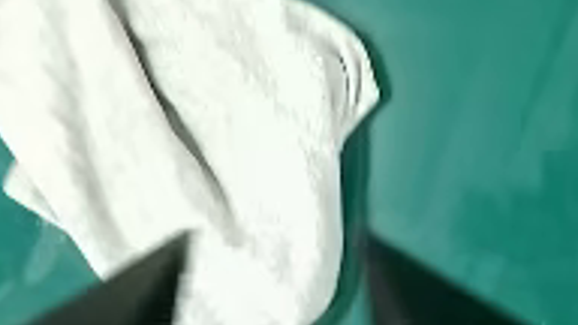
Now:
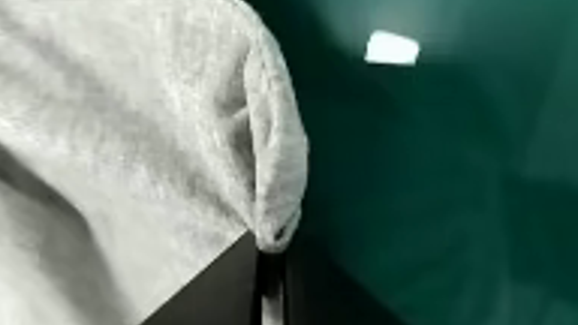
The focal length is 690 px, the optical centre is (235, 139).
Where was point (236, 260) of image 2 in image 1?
on the gripper
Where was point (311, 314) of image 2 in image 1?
on the gripper
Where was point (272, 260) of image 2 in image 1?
on the gripper
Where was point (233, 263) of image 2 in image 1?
on the gripper
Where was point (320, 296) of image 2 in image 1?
on the gripper
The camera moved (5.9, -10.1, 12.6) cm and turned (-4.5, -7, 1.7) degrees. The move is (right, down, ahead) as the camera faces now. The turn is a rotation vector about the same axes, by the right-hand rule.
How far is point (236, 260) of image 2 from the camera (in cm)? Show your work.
Same point in image 1: it moves with the camera, so can't triangulate
Estimated depth ≈ 14.4 cm
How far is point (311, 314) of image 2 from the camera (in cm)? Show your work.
Same point in image 1: it moves with the camera, so can't triangulate
Estimated depth ≈ 11.8 cm
